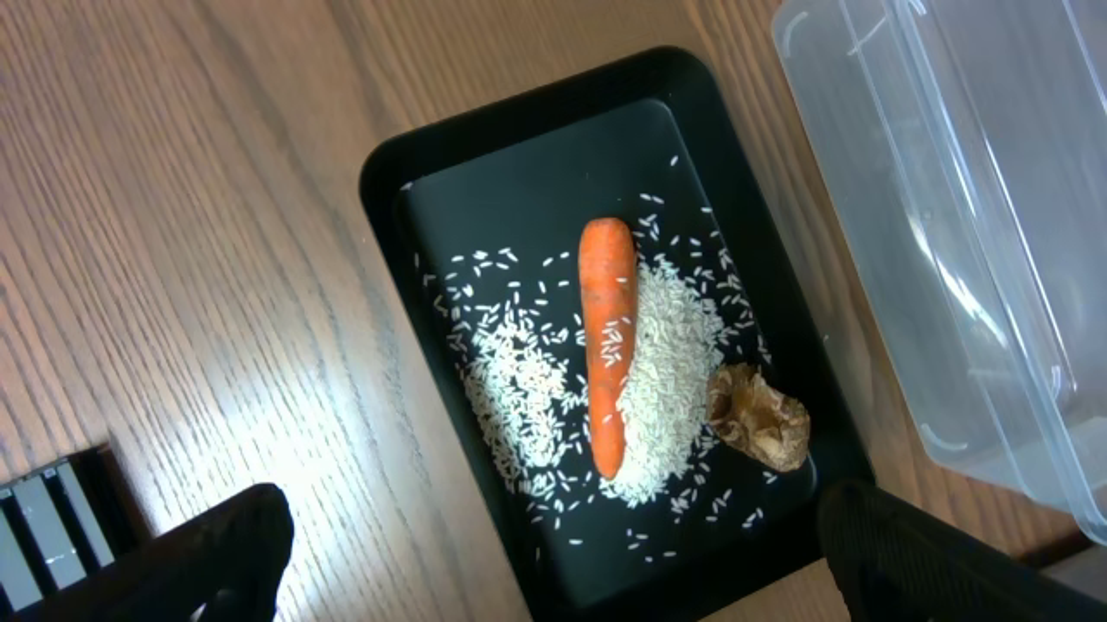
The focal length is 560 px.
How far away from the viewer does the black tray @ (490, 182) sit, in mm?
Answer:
approx. 308 mm
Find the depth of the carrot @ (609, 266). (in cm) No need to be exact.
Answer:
approx. 29 cm
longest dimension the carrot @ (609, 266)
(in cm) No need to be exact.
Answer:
approx. 13 cm
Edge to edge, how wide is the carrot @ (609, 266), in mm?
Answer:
approx. 24 mm
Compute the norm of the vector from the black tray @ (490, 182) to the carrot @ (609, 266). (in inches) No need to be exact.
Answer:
approx. 3 in
